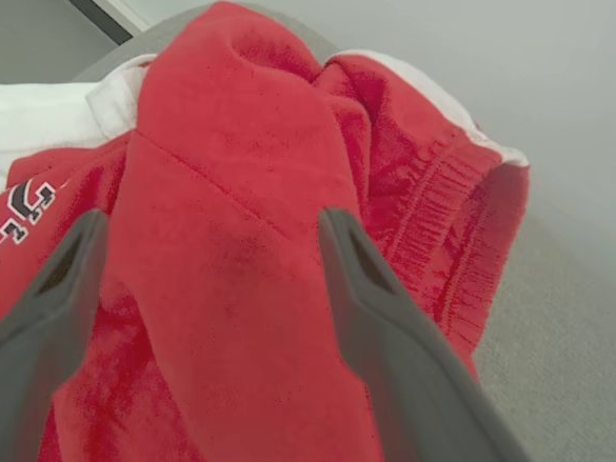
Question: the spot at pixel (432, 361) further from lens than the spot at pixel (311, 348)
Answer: No.

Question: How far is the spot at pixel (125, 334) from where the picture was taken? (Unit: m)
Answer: 0.154

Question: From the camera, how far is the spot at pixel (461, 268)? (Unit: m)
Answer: 0.222

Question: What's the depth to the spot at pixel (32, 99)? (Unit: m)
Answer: 0.183

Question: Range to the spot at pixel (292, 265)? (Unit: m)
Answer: 0.137

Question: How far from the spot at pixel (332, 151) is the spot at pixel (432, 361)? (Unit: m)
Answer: 0.086

